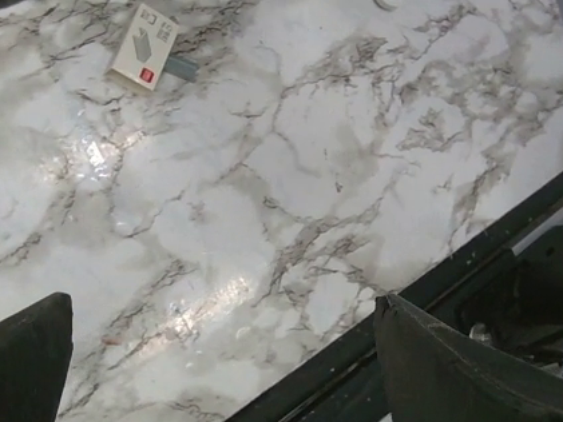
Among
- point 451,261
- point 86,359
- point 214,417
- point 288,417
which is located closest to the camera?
point 86,359

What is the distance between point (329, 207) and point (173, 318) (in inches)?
6.31

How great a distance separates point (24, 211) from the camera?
31.1 centimetres

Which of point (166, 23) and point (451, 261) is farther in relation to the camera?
point (451, 261)

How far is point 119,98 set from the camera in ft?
1.16

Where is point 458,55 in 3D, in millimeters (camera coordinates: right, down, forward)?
(177, -157, 548)

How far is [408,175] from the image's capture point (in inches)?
19.28

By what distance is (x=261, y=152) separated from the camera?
1.340ft

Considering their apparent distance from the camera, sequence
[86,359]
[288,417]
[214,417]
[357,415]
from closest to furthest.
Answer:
[86,359] < [214,417] < [288,417] < [357,415]

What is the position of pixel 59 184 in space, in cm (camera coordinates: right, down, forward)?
(-14.1, -1.7, 32.5)

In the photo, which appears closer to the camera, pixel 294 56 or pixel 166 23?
pixel 166 23

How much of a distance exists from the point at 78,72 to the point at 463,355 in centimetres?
31.8

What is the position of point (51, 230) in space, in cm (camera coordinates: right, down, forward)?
(-14.4, 1.2, 31.9)

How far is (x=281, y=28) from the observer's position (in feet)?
1.42

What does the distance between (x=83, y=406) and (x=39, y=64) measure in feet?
0.72

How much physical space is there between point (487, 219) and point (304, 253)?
228 mm

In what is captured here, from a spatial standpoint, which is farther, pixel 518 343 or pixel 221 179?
pixel 518 343

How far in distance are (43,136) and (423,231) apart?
13.14 inches

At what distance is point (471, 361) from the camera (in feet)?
0.31

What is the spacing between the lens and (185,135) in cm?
37.6

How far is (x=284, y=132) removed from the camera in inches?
16.61

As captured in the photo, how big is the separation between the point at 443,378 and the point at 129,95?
12.29 inches

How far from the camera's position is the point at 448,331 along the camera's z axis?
0.11 metres
